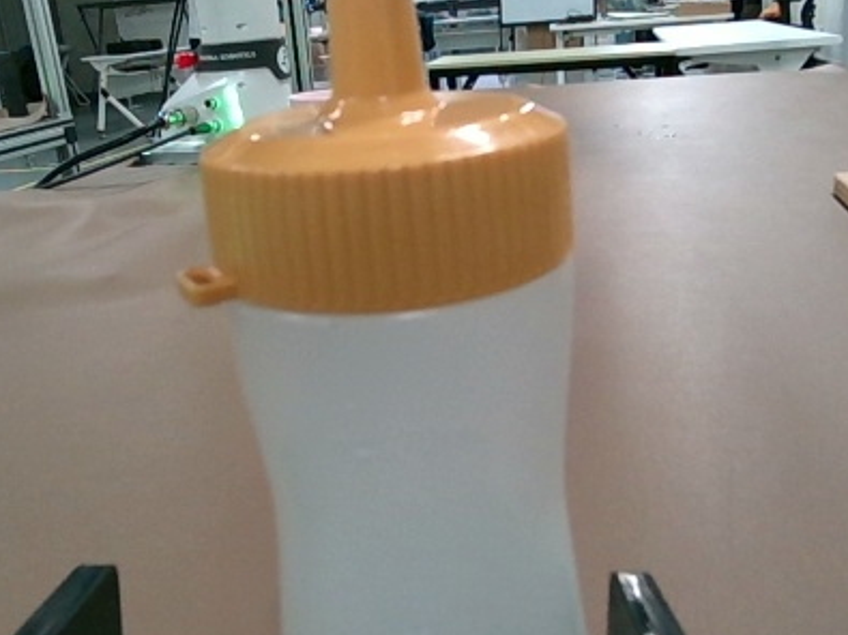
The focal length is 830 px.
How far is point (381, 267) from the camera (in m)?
0.097
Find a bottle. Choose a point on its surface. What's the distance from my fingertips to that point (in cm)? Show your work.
Where the fingertips would meet: pixel (371, 588), depth ~ 16.4 cm
Bottle: pixel (389, 217), depth ~ 9.5 cm
Ahead = object depth - fingertip depth = 9.5 - 16.4 = -6.9 cm
Right of the fingertips ~ 0.7 cm
Down from the fingertips ~ -6.8 cm
Straight-line distance = sqrt(ahead**2 + right**2 + down**2) = sqrt((-6.9)**2 + 0.7**2 + (-6.8)**2) = 9.7 cm
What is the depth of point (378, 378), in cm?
10.2
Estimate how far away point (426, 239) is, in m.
0.096
